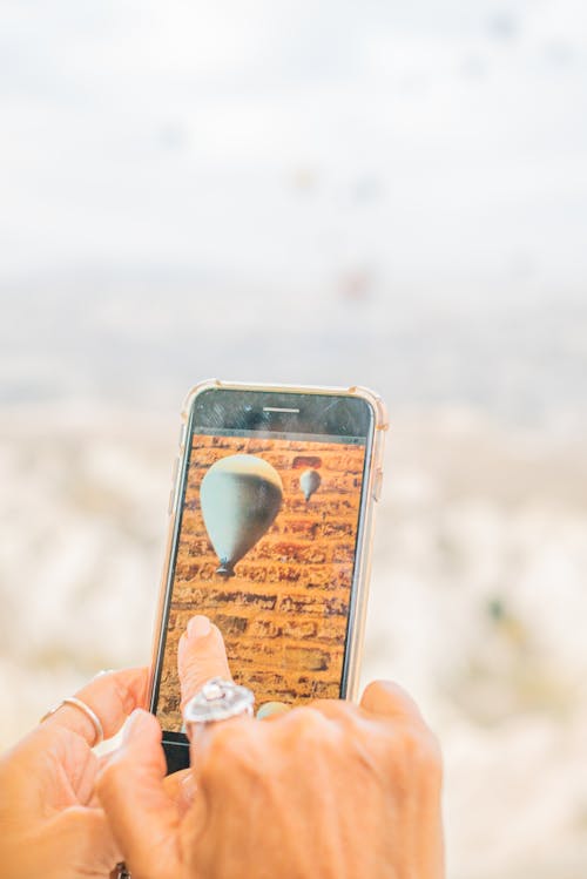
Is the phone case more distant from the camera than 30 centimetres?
Yep
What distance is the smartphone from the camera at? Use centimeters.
Relative to the camera, the smartphone sits at a depth of 48.7 centimetres.
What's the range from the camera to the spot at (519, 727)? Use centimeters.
Relative to the camera, the spot at (519, 727) sits at a depth of 64.9 centimetres.
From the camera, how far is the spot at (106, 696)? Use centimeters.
The spot at (106, 696) lies at roughly 48.6 centimetres from the camera.
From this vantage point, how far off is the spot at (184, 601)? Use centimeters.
The camera sees the spot at (184, 601) at a depth of 49.1 centimetres.
